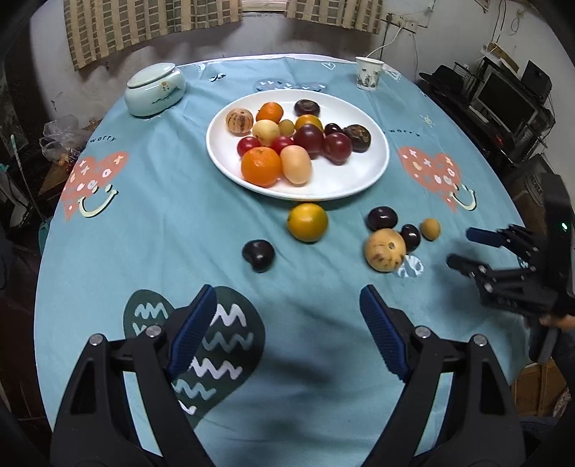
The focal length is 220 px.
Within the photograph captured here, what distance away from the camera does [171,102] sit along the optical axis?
34.2cm

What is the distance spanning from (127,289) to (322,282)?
0.204 m

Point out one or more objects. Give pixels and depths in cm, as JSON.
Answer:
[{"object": "dark plum", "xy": [258, 255], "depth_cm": 19.8}, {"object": "white plate", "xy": [345, 183], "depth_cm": 26.7}]

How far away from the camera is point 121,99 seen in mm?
372

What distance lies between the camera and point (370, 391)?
15.2cm

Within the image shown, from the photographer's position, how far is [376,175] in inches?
9.50

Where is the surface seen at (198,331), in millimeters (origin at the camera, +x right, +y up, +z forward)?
(-40, -47, 87)

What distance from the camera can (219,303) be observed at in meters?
0.187

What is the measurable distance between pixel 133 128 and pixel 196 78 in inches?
8.81

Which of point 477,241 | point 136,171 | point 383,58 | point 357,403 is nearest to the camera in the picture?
point 357,403

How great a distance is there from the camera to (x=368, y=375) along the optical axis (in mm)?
161

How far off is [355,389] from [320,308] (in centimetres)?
8.8

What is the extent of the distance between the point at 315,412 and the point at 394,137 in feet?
1.389

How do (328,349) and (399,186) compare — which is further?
(399,186)

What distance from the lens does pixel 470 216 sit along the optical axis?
273 mm

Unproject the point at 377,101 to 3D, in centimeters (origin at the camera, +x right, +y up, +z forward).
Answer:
(20.5, 28.9, 41.5)

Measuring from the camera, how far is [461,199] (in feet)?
0.953

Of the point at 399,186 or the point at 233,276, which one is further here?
the point at 399,186
